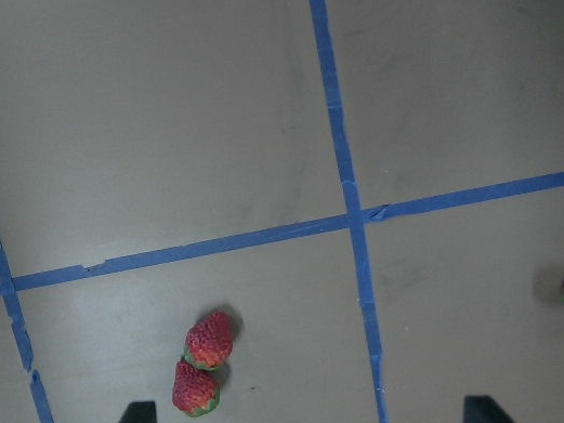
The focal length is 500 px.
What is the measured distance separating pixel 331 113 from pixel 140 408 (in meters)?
0.240

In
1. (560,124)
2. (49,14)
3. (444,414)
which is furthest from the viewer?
(444,414)

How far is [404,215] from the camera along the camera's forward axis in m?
0.347

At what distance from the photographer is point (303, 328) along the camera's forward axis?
35.6cm

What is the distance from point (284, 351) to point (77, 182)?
184 mm

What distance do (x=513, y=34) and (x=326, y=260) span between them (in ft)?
0.626

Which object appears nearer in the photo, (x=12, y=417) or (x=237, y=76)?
(x=237, y=76)

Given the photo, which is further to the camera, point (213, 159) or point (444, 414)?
point (444, 414)

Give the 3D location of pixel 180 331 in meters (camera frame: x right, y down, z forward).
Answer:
(-0.072, 0.085, 0.351)

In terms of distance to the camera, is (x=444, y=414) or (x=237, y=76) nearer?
(x=237, y=76)

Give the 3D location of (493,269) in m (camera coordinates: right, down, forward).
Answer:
(0.149, 0.041, 0.357)

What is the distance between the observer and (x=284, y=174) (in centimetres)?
33.8

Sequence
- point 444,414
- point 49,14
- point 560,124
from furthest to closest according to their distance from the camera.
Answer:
point 444,414, point 560,124, point 49,14

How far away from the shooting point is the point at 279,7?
321mm

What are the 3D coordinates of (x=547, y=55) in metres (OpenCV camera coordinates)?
(0.173, -0.102, 0.335)

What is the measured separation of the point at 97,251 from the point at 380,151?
20.2 centimetres

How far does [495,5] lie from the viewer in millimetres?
328

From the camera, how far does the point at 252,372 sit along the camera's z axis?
360 mm

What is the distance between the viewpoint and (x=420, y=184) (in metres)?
0.344

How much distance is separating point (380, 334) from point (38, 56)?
0.968 ft

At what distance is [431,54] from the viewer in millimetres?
331

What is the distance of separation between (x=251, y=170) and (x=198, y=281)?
8.6cm

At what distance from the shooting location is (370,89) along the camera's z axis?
0.332m
